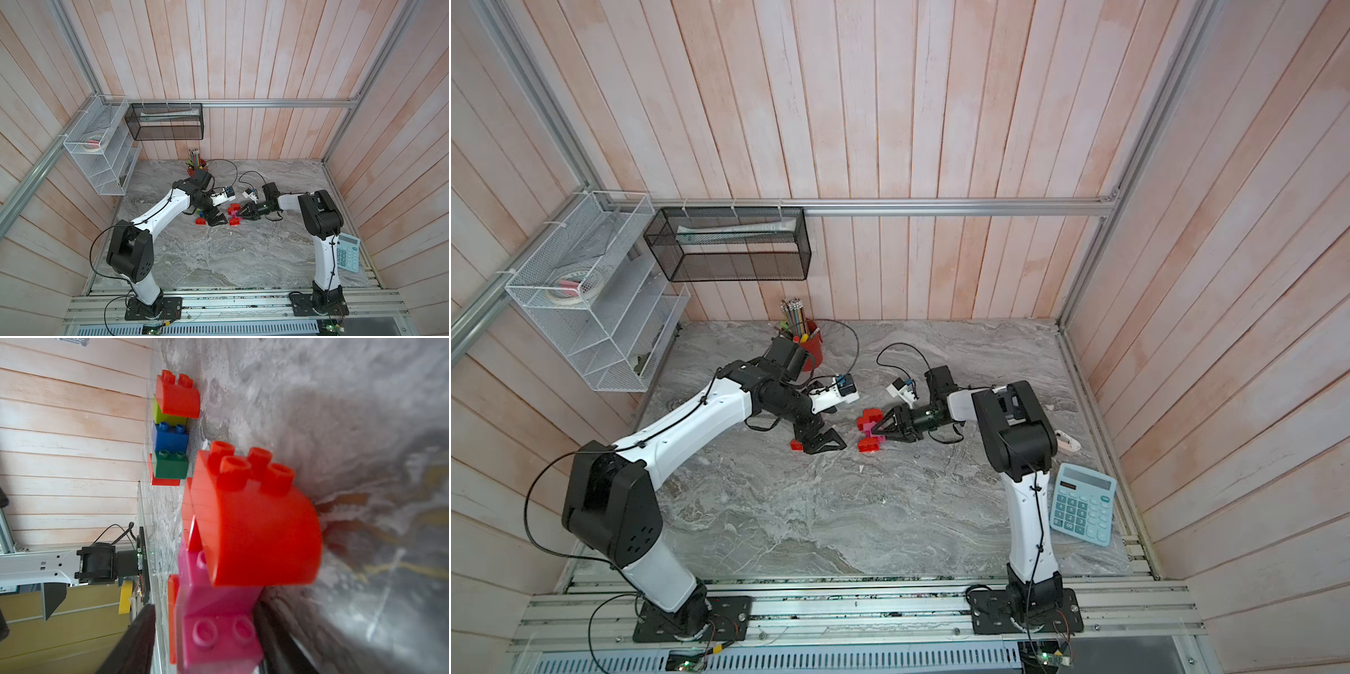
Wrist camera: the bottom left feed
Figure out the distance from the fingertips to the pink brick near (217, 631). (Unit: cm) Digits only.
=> 2.3
